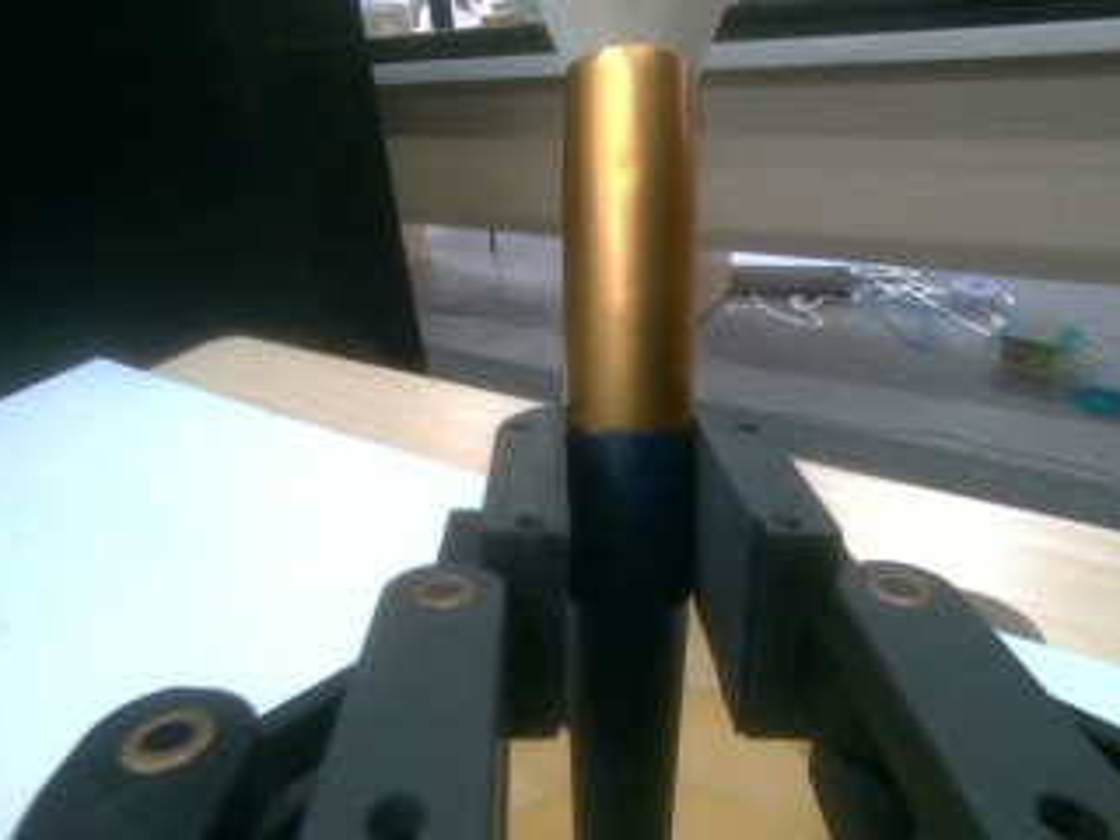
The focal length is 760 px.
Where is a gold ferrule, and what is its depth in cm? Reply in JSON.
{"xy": [631, 250], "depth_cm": 8.0}
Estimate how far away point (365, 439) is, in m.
0.414
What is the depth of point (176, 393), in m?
0.459
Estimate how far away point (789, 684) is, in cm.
7.7
